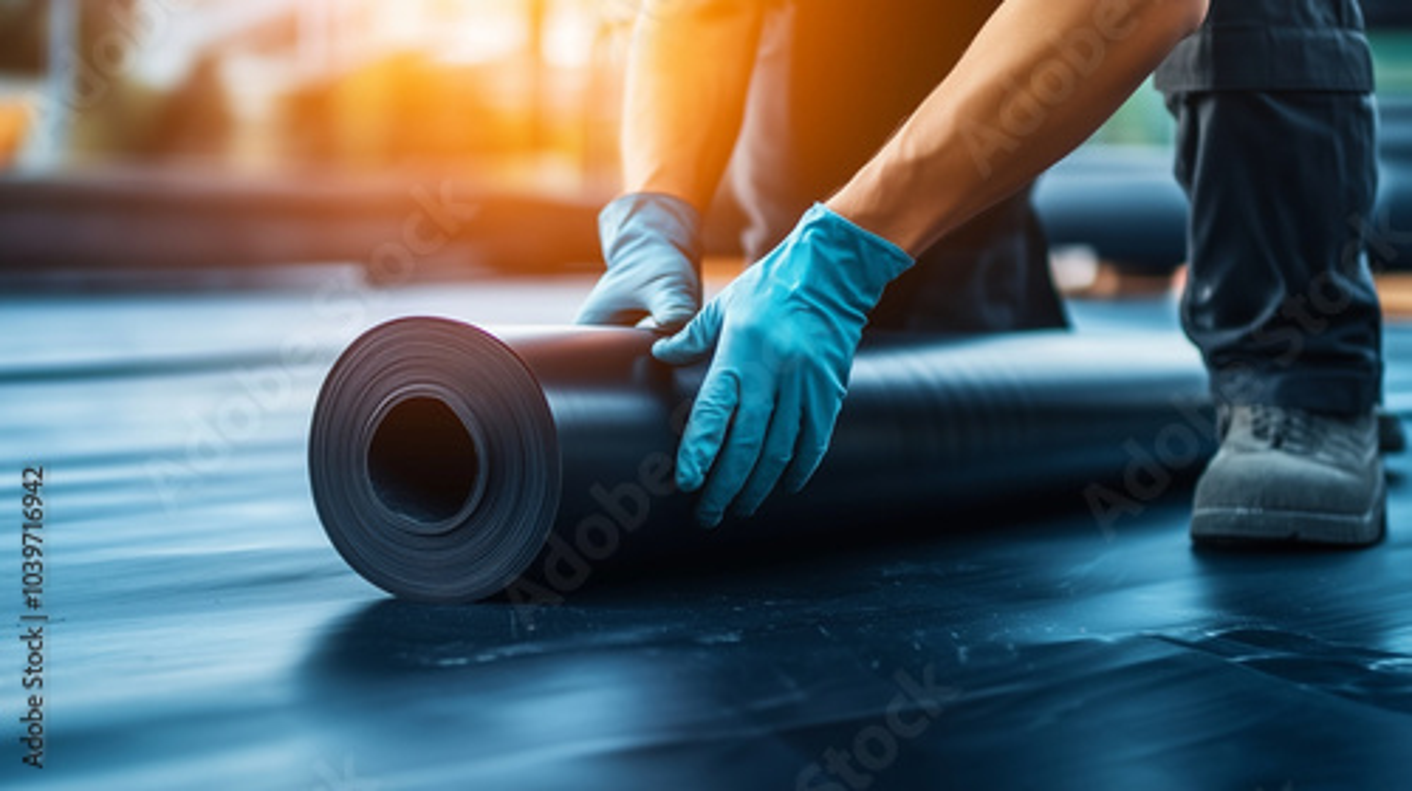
The z-distance from the camera to the work boot at pixel 1291,478 is 1.59 m.
A gripper closing on the work boot at pixel 1291,478 needs an opening of about 0.09 m.
To grasp the blue rubber glove at pixel 778,363, the gripper must open about 0.11 m.
The boot sole at pixel 1291,526 has a depth from the camera of 1.59 m.
